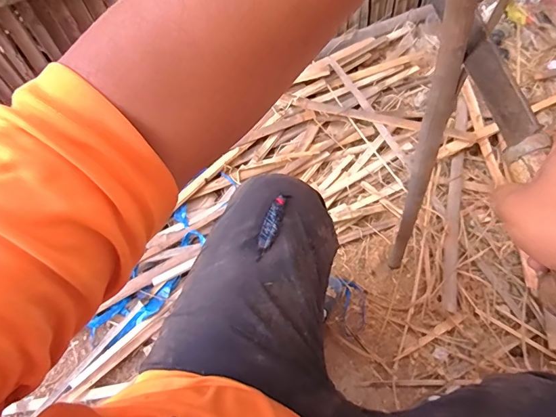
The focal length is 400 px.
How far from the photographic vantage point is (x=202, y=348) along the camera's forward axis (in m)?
0.486

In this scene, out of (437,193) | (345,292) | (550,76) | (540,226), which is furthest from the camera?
(550,76)

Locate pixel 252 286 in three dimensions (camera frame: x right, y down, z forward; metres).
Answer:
(-0.031, 0.098, 0.502)

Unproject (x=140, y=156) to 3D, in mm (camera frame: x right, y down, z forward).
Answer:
(-76, -28, 221)

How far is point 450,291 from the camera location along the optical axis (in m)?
0.849

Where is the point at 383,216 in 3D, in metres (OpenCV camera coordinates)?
(0.262, 0.020, 0.988)

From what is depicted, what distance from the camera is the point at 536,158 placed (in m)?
0.276

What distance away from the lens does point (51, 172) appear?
0.654ft

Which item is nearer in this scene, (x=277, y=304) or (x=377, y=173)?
(x=277, y=304)

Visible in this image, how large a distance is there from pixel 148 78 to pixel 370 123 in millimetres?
925

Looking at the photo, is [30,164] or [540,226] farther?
[540,226]

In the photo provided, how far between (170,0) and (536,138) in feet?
0.833

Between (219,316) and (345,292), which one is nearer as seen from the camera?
(219,316)

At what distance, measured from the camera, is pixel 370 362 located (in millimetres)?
832

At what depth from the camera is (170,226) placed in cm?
96.5

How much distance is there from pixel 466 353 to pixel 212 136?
0.811 metres

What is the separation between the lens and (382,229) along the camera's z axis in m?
0.981

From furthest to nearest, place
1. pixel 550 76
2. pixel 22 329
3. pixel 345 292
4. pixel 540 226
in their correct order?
pixel 550 76 → pixel 345 292 → pixel 540 226 → pixel 22 329

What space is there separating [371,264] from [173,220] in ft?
1.598

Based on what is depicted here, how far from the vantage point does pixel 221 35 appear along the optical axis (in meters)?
0.198

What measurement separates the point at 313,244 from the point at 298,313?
0.094 metres

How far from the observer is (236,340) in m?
0.486

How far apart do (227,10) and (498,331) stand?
2.937 feet
